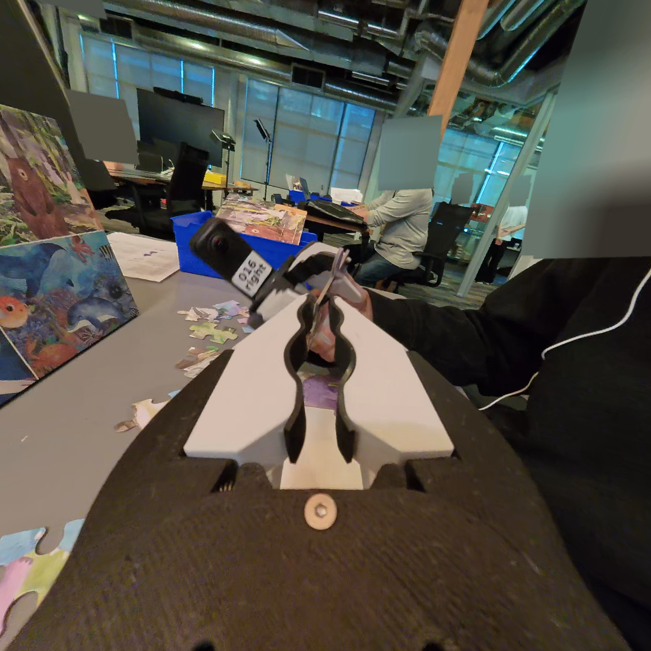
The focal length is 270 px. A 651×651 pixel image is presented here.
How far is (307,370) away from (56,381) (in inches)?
9.56

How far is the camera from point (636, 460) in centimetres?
19.5

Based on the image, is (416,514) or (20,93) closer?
(416,514)

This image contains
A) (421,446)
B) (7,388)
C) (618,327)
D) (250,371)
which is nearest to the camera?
(421,446)

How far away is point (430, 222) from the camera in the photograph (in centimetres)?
226.1

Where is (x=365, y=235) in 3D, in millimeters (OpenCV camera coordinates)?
(250, -567, 1726)

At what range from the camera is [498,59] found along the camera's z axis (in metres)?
2.98

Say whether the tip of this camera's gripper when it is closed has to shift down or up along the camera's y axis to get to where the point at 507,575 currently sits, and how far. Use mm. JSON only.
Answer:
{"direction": "down", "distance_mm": 54}

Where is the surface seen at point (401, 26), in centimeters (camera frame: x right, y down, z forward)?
(86.7, -340.1, 311.2)

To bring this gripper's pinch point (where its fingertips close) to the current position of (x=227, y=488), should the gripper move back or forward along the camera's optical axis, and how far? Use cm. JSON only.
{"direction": "back", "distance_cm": 9.3}

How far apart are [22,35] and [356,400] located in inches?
20.75

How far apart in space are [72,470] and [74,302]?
0.18 metres

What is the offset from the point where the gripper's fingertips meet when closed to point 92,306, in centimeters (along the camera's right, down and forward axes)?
(-26.0, -0.7, 15.2)

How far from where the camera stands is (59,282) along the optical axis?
0.27 metres

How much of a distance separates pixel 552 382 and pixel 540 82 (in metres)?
4.46

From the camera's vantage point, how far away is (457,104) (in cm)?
422.8

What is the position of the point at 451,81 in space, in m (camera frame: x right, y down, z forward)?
(1.053, -2.039, 2.283)

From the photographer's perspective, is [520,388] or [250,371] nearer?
[250,371]

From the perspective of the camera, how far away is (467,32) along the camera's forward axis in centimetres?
215.8

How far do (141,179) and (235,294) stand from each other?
89.05 inches

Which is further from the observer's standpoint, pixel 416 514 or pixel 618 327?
pixel 618 327

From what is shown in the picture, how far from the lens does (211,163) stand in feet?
14.52

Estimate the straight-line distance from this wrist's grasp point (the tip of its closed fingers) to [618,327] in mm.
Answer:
272

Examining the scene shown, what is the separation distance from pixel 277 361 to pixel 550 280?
40.2 centimetres

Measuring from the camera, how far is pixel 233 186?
4.03m

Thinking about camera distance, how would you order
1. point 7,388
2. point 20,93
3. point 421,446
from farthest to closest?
point 20,93, point 7,388, point 421,446

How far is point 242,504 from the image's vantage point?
51 millimetres
